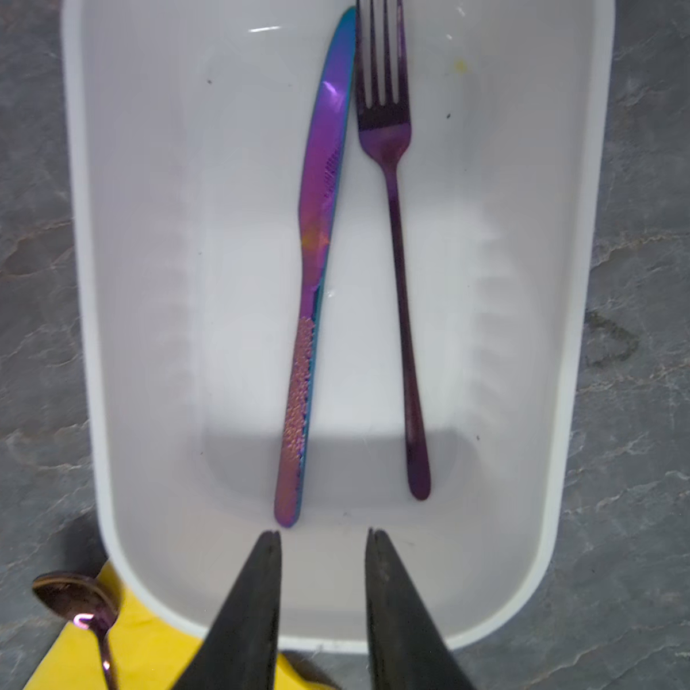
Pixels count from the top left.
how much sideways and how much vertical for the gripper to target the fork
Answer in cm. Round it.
right by 3 centimetres, up by 9 centimetres
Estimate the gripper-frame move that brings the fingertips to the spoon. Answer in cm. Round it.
left by 13 centimetres, down by 12 centimetres, forward by 6 centimetres
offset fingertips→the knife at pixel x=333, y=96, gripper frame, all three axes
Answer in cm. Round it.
right by 1 centimetre, up by 10 centimetres, forward by 14 centimetres
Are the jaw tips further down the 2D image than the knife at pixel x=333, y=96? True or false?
true
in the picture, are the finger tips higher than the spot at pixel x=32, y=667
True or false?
true
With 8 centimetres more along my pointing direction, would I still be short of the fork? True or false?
true
